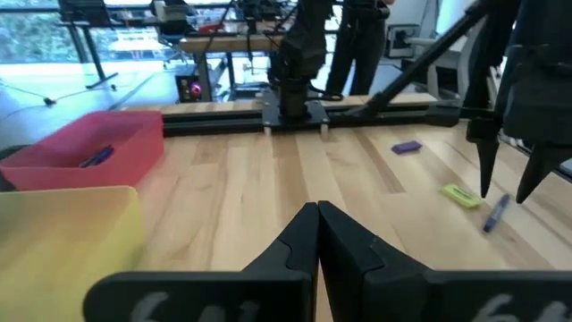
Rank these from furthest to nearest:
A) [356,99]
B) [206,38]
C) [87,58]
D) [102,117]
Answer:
[87,58], [206,38], [356,99], [102,117]

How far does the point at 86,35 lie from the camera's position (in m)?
3.465

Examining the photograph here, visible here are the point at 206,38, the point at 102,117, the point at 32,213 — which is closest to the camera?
the point at 32,213

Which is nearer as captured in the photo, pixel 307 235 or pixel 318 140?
pixel 307 235

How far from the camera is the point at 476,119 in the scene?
0.969ft

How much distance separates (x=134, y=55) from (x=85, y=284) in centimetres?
414.5

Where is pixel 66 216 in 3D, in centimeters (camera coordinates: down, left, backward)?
(5.7, 24.0, -31.0)

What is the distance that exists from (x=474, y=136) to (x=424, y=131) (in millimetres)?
257

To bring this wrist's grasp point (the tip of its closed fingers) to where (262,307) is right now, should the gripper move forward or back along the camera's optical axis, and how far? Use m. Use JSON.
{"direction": "back", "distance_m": 0.074}

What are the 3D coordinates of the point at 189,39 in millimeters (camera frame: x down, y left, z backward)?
(-695, 556, -1615)

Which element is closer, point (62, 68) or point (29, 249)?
point (29, 249)

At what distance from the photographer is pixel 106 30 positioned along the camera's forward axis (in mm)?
3468

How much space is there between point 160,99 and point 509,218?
310.9 cm

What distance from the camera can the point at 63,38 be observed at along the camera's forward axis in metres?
3.579

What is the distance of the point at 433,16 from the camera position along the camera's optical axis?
143.51 inches

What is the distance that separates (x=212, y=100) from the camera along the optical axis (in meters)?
1.891

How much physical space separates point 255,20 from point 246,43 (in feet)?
0.661

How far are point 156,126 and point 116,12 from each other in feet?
11.946

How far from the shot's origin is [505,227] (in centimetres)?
32.5

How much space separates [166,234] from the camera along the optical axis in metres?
0.327

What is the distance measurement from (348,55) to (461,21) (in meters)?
1.473

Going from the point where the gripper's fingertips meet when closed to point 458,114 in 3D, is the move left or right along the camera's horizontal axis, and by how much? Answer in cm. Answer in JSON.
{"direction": "right", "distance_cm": 16.5}

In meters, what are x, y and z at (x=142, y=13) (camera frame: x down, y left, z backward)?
(-1.703, 1.665, -3.259)

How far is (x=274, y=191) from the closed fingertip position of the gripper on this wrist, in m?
0.286

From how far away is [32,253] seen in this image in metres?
0.303

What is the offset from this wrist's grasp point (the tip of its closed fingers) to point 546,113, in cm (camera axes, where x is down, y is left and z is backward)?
(-5.8, -18.9, -11.2)
